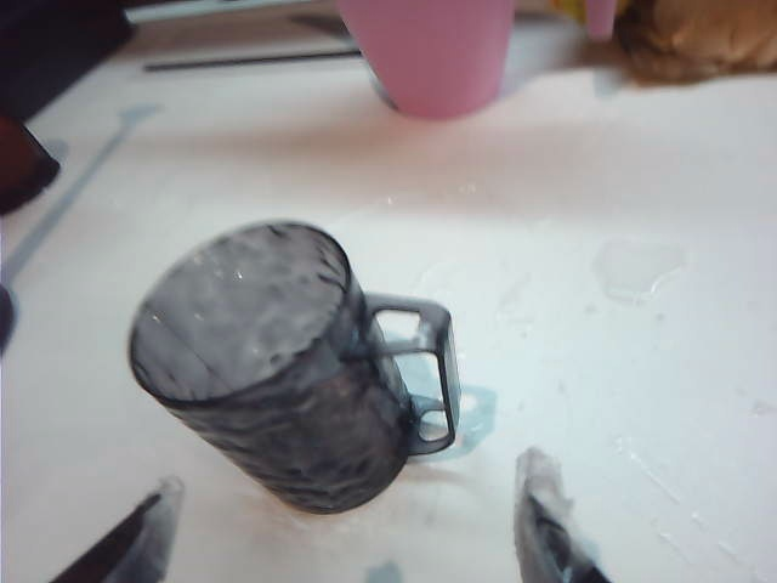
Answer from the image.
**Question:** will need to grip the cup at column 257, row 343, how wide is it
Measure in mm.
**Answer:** Approximately 72 mm.

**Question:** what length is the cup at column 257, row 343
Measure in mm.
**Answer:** Approximately 124 mm.

